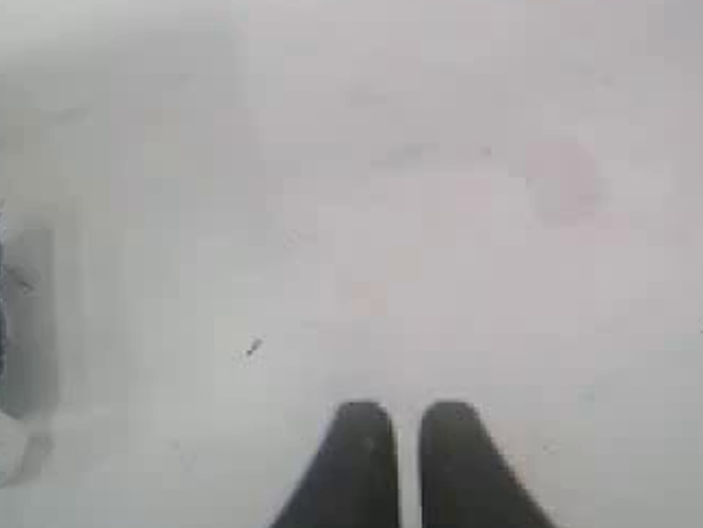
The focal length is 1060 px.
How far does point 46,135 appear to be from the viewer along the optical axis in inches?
17.73

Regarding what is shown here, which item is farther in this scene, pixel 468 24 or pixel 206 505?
pixel 468 24

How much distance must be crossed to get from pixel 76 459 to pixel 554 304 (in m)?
0.15

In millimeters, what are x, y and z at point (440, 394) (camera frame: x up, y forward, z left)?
(-37, 308, -26)

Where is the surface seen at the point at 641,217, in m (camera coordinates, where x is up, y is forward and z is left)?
(0.015, 0.352, -0.096)

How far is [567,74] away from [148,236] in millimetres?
178

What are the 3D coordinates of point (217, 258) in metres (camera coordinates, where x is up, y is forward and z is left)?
(0.002, 0.367, 0.046)

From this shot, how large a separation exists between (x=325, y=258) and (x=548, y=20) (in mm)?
176

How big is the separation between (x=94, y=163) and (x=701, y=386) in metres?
0.25

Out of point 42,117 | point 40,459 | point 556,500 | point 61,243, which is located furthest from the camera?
point 42,117

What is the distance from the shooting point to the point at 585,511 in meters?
0.27

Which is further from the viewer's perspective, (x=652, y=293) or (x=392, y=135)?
(x=392, y=135)

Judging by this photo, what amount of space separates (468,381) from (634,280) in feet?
0.21

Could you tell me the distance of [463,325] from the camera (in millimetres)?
326

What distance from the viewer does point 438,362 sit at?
31.4cm

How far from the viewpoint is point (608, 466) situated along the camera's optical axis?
280 mm

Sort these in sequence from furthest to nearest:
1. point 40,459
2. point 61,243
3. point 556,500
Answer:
point 61,243 > point 40,459 > point 556,500

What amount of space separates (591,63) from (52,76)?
250mm

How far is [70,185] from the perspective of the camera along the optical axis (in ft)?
1.37

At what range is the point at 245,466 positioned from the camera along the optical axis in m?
0.30

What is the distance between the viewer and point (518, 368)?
30.9 cm

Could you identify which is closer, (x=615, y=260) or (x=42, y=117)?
(x=615, y=260)

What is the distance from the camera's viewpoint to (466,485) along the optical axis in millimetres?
96
